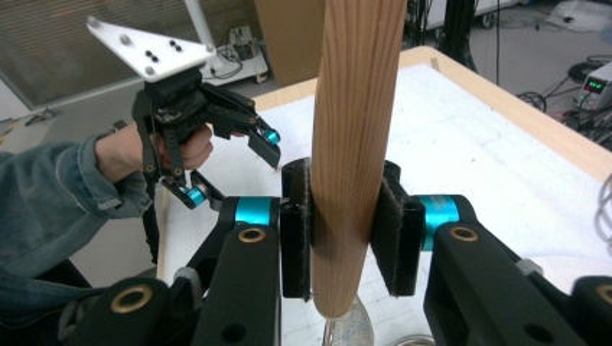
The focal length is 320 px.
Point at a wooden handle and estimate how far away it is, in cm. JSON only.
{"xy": [364, 22], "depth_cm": 6.2}
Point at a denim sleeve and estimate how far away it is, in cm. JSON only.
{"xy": [59, 201], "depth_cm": 36.5}
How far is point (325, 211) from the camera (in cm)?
8.7
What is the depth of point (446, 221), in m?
0.080
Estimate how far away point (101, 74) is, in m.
2.406
